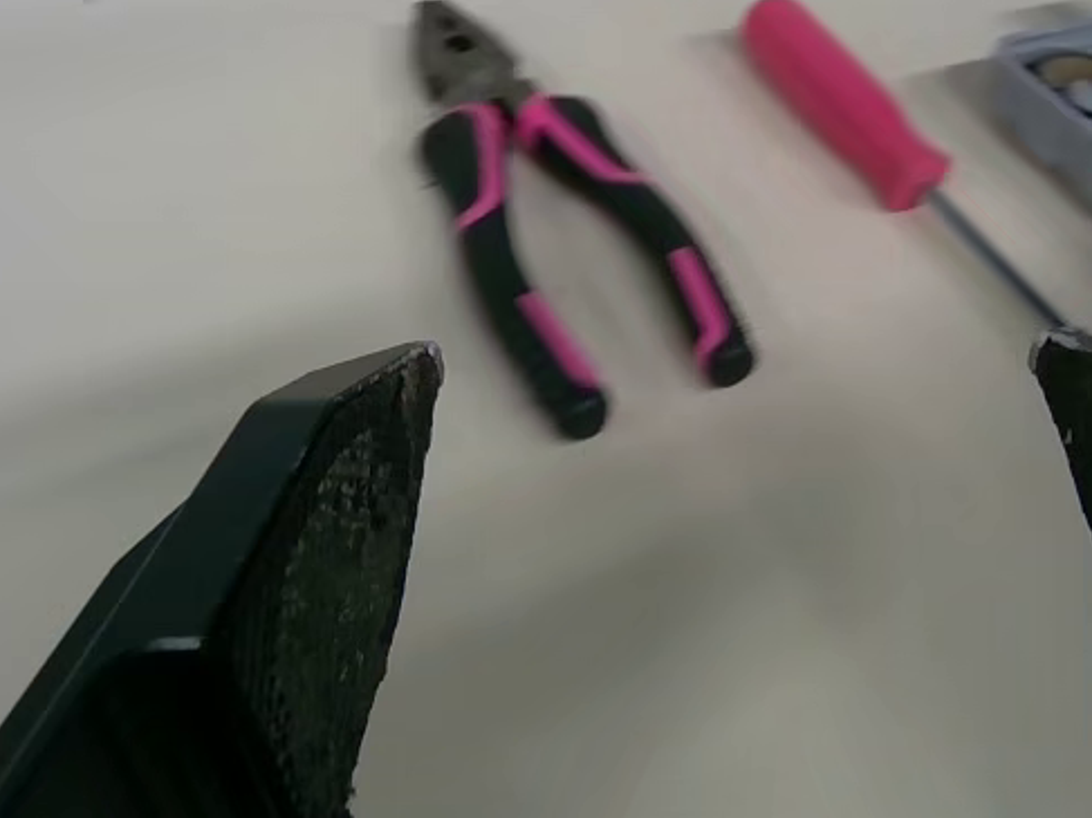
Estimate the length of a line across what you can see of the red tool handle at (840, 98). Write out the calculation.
True span ≈ 2.2 cm
Edge pixels: (812, 126), (867, 72)
Span in pixels = √((867 - 812)² + (126 - 72)²) = 77 px
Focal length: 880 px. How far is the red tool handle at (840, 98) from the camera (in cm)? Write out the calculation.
Distance from the camera = focal length × true span / span in pixels = 880 × 2.2 / 77 = 25.1 cm
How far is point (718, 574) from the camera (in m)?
0.157
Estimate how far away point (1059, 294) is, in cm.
21.8
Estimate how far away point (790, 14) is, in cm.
26.5
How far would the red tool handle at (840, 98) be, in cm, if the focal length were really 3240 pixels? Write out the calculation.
Distance from the camera = focal length × true span / span in pixels = 3240 × 2.2 / 77 = 92.6 cm
